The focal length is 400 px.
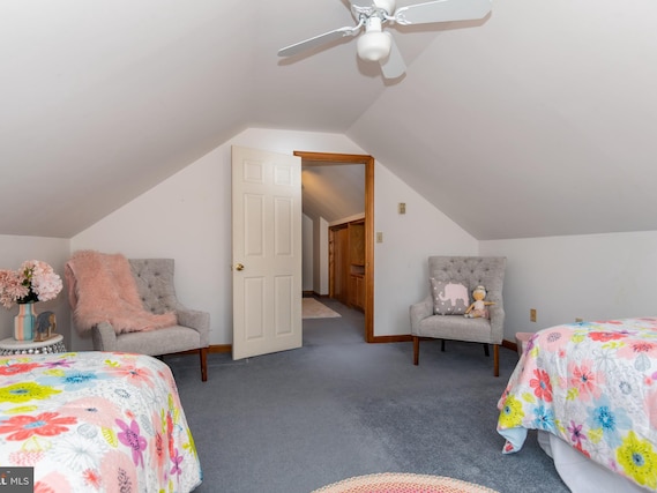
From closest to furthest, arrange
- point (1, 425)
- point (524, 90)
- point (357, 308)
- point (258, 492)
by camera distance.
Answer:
point (1, 425), point (258, 492), point (524, 90), point (357, 308)

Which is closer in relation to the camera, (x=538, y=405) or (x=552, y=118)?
(x=538, y=405)

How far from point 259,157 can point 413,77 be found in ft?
5.34

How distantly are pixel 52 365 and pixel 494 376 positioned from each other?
285cm

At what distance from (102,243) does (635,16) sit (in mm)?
3850

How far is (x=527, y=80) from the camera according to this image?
7.10 ft

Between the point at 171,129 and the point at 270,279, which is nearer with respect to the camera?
the point at 171,129

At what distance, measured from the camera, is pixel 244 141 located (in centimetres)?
396

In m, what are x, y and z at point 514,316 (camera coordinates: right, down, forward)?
(1.80, 0.68, 3.92)

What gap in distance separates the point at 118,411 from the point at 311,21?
206 cm

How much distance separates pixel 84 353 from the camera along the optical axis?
1.45m

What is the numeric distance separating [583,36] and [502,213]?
1.96 metres

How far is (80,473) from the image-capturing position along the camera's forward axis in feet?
2.51

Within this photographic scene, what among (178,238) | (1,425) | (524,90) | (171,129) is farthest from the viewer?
(178,238)

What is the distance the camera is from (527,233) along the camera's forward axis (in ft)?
12.0

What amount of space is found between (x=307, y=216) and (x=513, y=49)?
23.0 feet

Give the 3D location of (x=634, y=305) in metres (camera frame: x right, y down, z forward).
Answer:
(2.06, 0.40, 2.73)

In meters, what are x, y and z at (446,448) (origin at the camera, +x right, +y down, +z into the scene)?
(0.58, 0.99, 1.97)

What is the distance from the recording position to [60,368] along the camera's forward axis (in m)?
1.25

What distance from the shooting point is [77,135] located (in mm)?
1986

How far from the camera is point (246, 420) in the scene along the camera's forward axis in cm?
229

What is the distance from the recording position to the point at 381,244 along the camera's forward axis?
4262mm

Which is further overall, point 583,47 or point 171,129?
point 171,129
